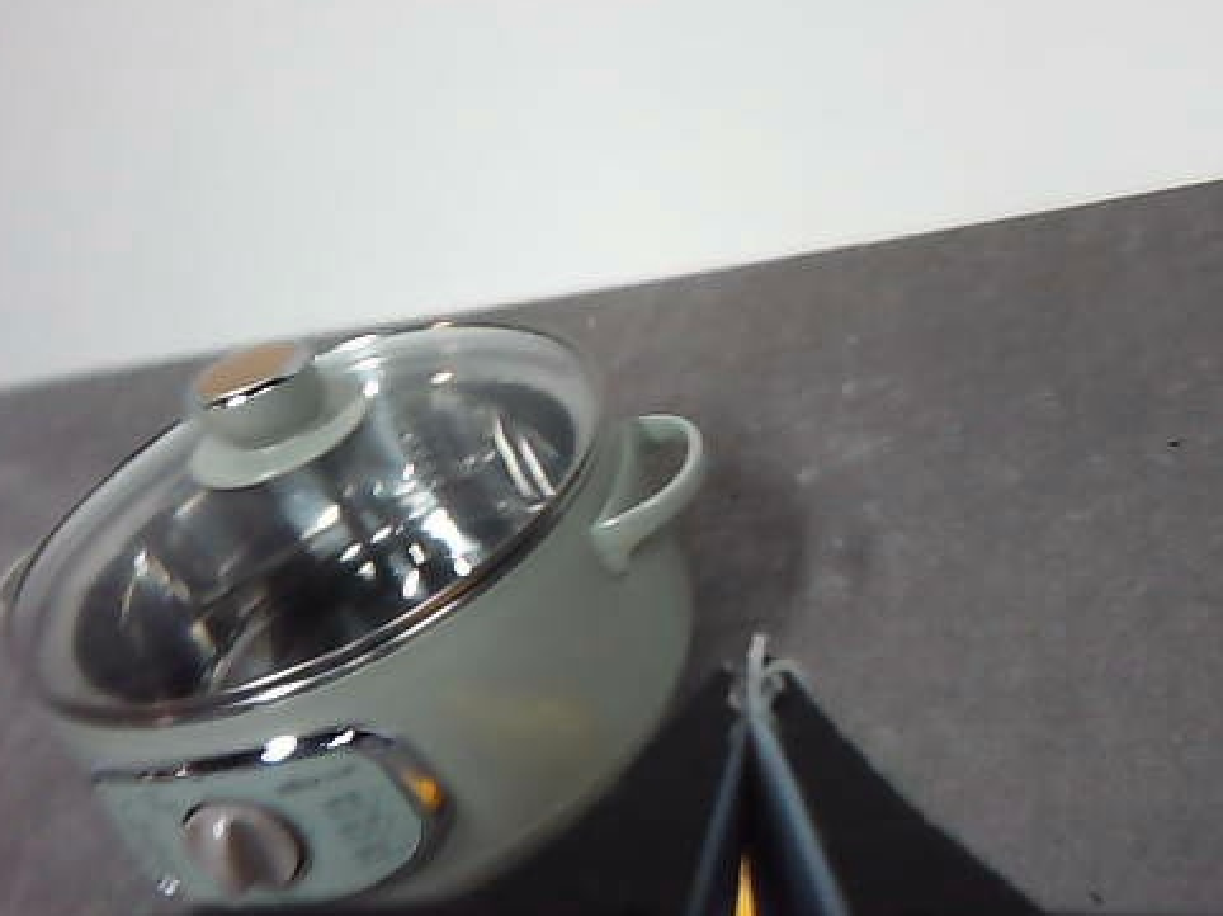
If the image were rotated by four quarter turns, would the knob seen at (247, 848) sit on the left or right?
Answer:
left
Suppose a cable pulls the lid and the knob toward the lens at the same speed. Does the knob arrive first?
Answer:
yes
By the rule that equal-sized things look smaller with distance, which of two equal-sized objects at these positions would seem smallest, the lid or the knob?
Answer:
the lid
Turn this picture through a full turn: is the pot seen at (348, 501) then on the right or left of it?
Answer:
left
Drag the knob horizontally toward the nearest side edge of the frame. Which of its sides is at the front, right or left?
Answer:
left
